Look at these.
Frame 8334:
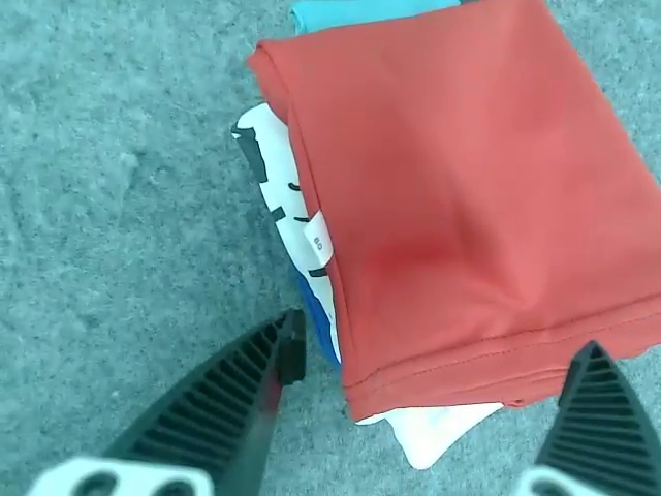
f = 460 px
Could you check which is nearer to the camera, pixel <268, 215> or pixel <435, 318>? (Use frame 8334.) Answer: That would be pixel <435, 318>.
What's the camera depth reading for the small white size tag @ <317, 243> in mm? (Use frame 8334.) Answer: Roughly 174 mm from the viewpoint.
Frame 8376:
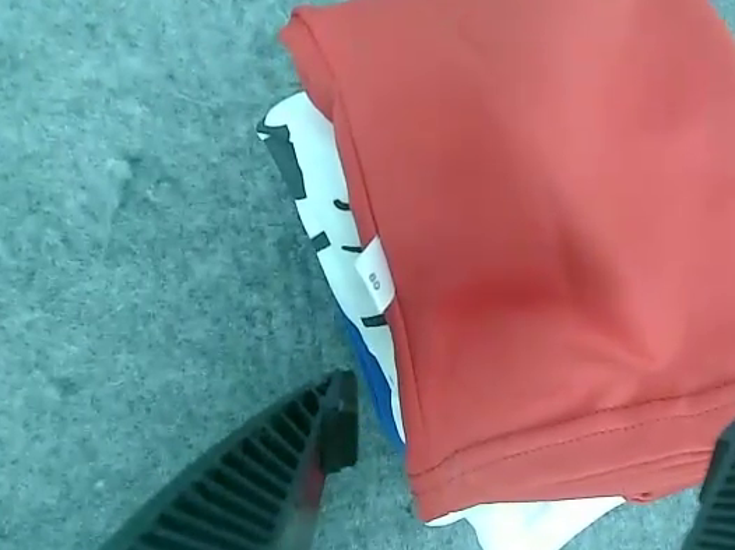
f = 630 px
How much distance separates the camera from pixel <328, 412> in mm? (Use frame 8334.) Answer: That's 248 mm.
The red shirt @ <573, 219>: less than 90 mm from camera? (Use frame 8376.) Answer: No.
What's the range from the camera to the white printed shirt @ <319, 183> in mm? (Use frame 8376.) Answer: Looks like 194 mm.
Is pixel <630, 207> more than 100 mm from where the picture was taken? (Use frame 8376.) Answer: Yes.
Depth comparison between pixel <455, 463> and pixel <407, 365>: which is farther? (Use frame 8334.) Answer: Pixel <455, 463> is the farther one.
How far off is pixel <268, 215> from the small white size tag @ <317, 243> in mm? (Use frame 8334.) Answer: My estimate is 77 mm.
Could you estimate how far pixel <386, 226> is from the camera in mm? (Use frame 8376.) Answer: Estimated at 175 mm.
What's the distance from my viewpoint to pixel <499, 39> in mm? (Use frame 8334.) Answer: 205 mm.
